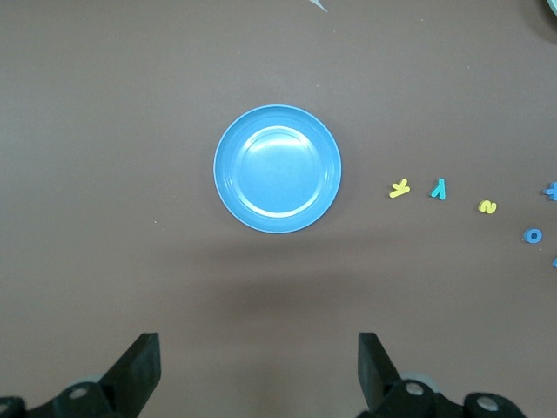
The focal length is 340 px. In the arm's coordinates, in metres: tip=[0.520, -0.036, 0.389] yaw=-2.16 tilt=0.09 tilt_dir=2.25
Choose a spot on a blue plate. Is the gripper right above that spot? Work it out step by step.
Blue plate: pixel (277, 157)
Where the gripper would land: (281, 210)
Error right in the image ≈ -0.005 m
Error up in the image ≈ 0.085 m
Image right, in the arm's axes = (cos(yaw), sin(yaw)) = (cos(-2.16), sin(-2.16)) = (-0.556, -0.831)
Image up, in the arm's axes = (-sin(yaw), cos(yaw)) = (0.831, -0.556)
Move = error right · image right + error up · image up = -0.005 · (-0.556, -0.831) + 0.085 · (0.831, -0.556) = (0.073, -0.043) m
Target = tip + move = (0.520, -0.036) + (0.073, -0.043) = (0.593, -0.079) m
Length of the move = √(0.073² + (-0.043)²) = 0.085 m
Lined up (within 0.02 m)? 0.085 ≥ 0.02, so no
